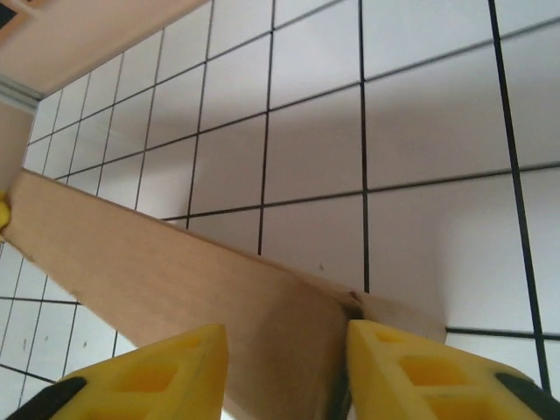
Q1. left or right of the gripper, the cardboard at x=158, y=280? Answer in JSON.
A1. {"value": "left"}

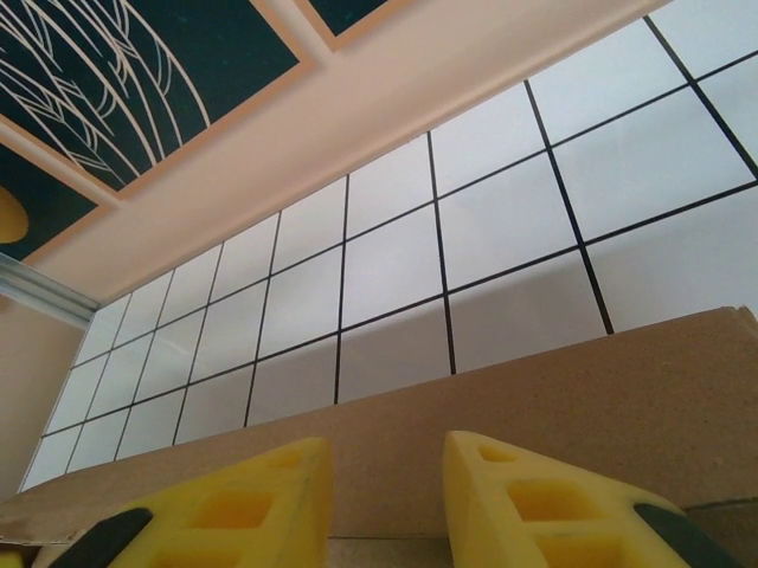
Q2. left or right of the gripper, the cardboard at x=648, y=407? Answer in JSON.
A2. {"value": "right"}

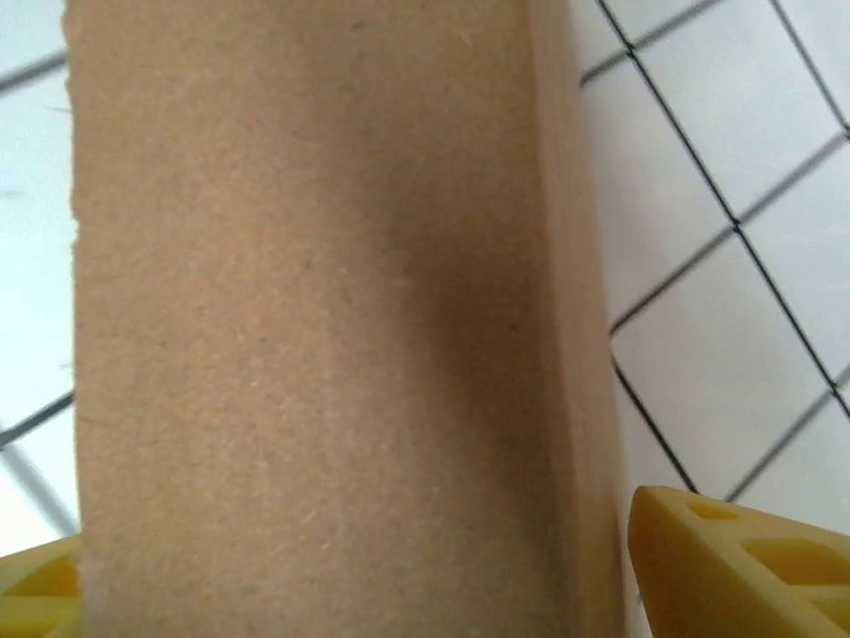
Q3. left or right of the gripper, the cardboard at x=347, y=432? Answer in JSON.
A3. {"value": "left"}

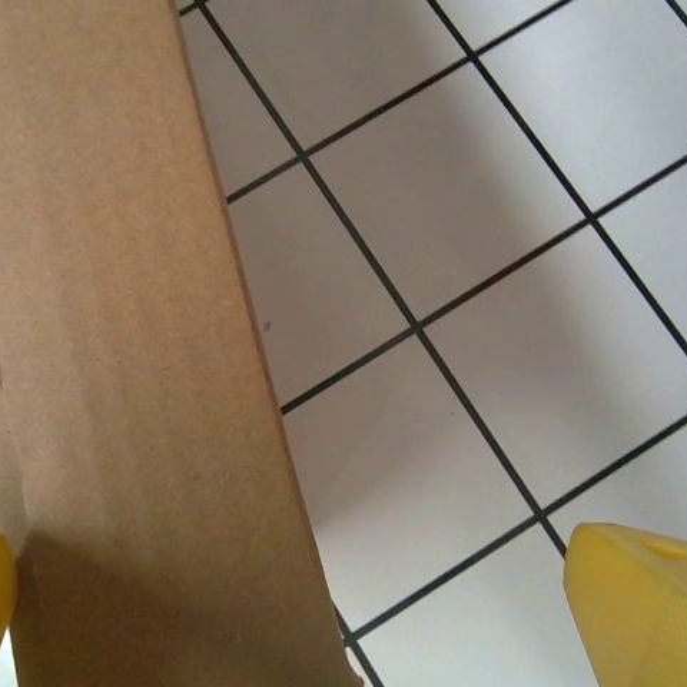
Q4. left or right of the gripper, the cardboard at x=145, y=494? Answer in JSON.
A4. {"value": "left"}

